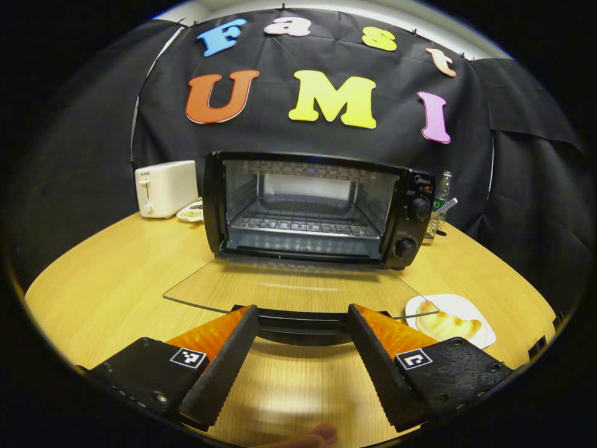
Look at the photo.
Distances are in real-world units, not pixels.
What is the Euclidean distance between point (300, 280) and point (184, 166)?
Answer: 48 cm
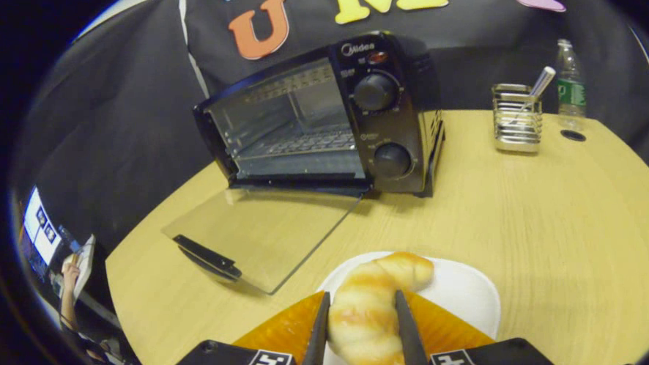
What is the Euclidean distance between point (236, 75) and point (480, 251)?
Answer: 106 cm
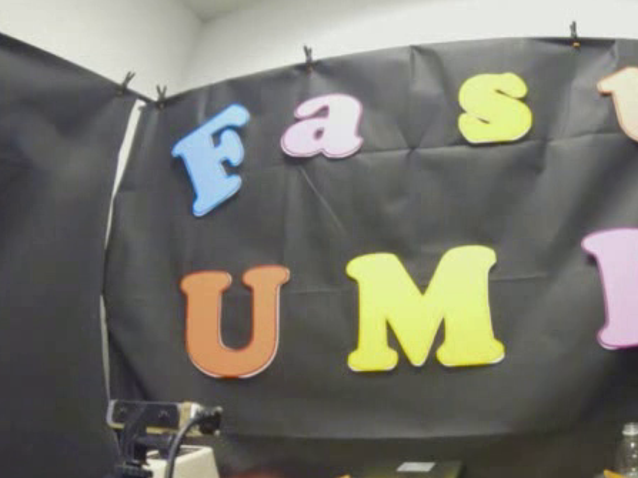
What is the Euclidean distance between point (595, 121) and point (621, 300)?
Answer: 55 cm
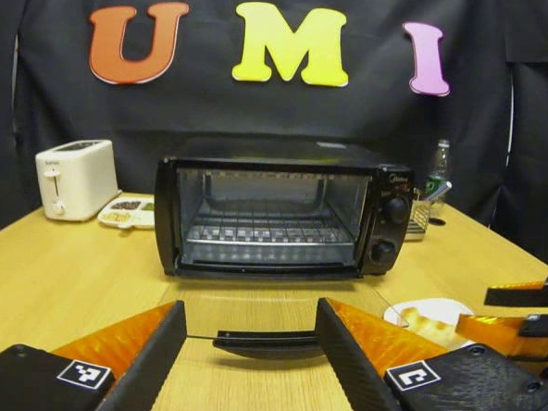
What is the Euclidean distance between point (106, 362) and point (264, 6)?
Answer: 91 cm
